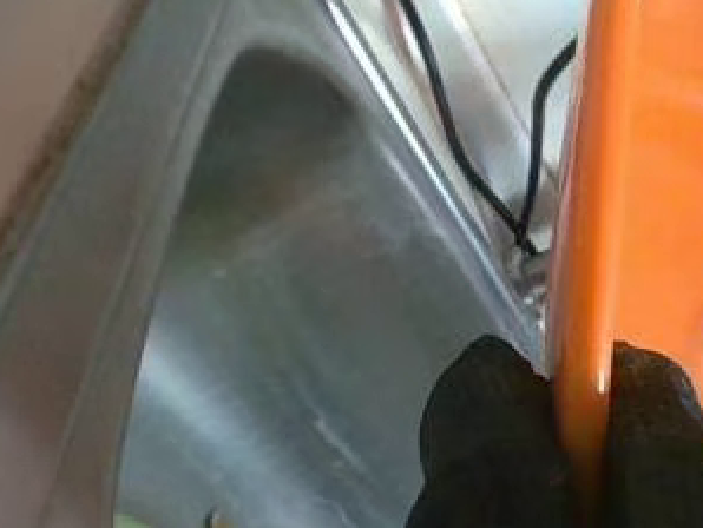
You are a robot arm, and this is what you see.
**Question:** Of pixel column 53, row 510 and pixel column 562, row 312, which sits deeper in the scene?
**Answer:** pixel column 53, row 510

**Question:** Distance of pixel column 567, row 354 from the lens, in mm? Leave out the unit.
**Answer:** 83

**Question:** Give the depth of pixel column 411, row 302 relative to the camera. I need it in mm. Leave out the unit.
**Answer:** 477

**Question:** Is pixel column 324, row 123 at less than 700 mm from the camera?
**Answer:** yes

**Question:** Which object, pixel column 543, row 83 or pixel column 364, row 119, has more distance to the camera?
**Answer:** pixel column 543, row 83

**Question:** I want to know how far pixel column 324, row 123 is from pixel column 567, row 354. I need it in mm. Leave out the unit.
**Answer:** 325

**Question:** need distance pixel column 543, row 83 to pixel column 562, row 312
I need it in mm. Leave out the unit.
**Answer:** 454

